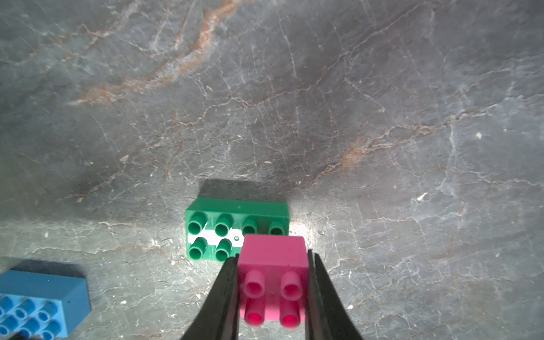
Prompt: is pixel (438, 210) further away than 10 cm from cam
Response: yes

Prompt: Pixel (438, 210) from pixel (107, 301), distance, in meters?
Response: They're about 0.260 m apart.

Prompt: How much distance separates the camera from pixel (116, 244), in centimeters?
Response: Around 14.3 cm.

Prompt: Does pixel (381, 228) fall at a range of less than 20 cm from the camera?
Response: yes

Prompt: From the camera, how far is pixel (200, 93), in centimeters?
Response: Pixel (200, 93) sits about 11.8 cm away.

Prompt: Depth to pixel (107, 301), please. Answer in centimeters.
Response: Roughly 15.5 cm from the viewpoint.

